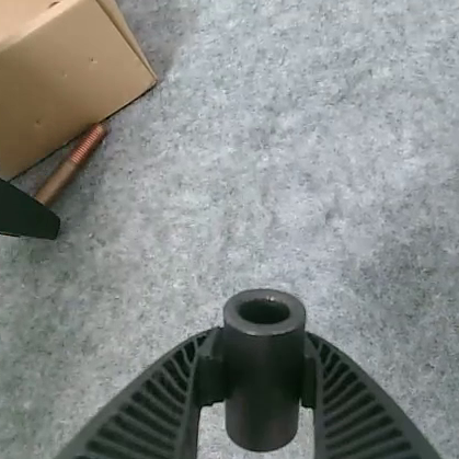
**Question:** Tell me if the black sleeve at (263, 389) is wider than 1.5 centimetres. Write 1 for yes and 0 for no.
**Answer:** 1

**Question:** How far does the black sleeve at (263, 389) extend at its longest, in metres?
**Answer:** 0.042 metres

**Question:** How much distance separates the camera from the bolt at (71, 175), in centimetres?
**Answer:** 28.2 centimetres

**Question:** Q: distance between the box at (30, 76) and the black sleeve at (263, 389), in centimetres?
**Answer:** 21.5 centimetres

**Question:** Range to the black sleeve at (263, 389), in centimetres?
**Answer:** 11.7 centimetres

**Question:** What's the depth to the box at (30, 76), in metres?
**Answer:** 0.245 metres

